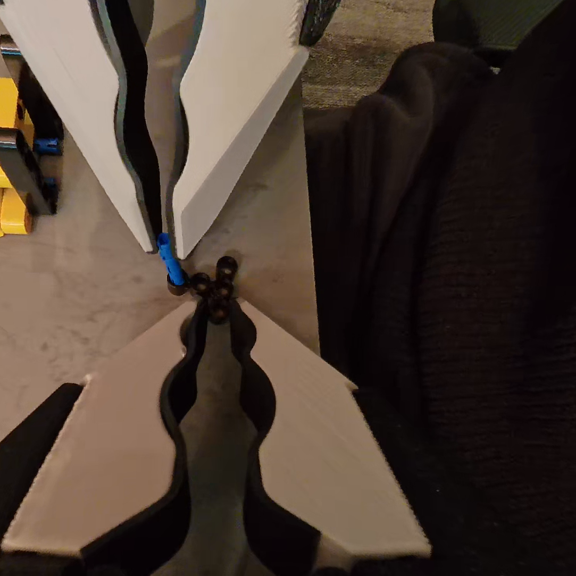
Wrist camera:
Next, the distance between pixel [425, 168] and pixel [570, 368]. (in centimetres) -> about 15.7 centimetres
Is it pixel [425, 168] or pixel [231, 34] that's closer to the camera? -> pixel [231, 34]
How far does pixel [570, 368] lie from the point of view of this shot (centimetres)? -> about 15.9 centimetres
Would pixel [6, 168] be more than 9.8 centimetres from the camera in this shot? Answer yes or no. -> yes
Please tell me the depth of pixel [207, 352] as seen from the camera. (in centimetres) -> about 14.8 centimetres
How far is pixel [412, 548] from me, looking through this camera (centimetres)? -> about 6.3 centimetres
